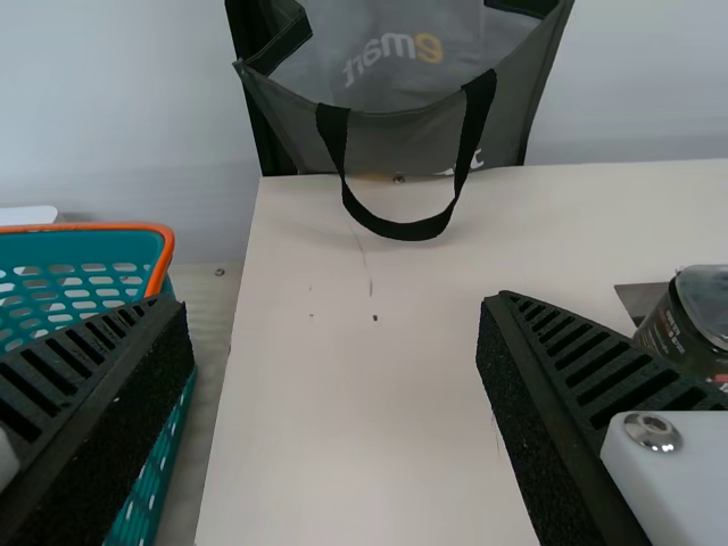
**What is the Euclidean distance between the spot at x=21, y=117 and the basket at x=84, y=280? In cm, please.**
Somewhere around 37.6 centimetres.

**What is the Euclidean distance between the bottle at x=688, y=325 and the spot at x=307, y=270? In cm, please.**
Somewhere around 31.3 centimetres.

**What is the Euclidean distance between the spot at x=660, y=185 and the spot at x=245, y=482? In cm, please.**
Somewhere around 55.0 centimetres.

**What is the Euclidean distance between the spot at x=531, y=25 and the spot at x=320, y=447? In cm, please.**
Somewhere around 36.8 centimetres.

**Looking at this photo, what's the depth of the bottle at x=688, y=325? In cm, please.**
Around 25.3 centimetres.

**Quick one: the basket at x=84, y=280 or the spot at x=21, y=117, which is farther out from the camera?**
The spot at x=21, y=117 is the more distant one.

**Find the distance between the spot at x=531, y=25 and the camera. In cm, please.**
Estimated at 35.3 centimetres.

**Depth reading at the spot at x=307, y=270? In cm, please.**
Estimated at 44.6 centimetres.

